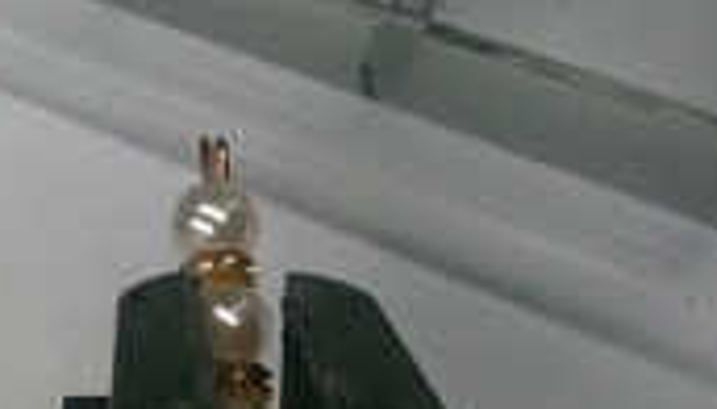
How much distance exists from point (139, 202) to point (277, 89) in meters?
0.033

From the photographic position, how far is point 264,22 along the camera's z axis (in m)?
0.149

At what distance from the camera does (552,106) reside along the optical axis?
0.133 m

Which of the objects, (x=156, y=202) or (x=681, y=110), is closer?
(x=681, y=110)

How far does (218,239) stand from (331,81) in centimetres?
6.6

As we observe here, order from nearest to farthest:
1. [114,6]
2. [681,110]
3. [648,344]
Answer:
[681,110] → [648,344] → [114,6]

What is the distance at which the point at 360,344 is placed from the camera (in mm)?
89

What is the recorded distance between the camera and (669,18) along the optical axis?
0.170 metres

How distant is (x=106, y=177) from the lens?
16.8 centimetres

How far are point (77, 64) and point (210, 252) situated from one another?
84 millimetres

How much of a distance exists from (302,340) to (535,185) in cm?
8.1

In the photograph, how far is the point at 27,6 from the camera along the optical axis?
0.591ft

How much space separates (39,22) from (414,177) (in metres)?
0.081

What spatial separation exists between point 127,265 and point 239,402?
0.228 ft

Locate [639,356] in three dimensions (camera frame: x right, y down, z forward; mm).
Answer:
(44, 25, 155)

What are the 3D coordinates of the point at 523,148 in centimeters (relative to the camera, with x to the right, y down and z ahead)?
(2.6, -0.9, 15.9)

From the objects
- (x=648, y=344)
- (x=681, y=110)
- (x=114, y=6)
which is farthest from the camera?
(x=114, y=6)

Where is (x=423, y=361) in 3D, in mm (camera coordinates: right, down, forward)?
(10, 26, 156)

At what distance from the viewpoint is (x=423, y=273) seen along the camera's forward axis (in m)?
0.161

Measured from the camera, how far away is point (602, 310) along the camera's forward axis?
158 millimetres

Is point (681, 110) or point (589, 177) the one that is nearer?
point (681, 110)

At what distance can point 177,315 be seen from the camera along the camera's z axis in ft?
0.302

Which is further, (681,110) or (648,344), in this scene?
(648,344)
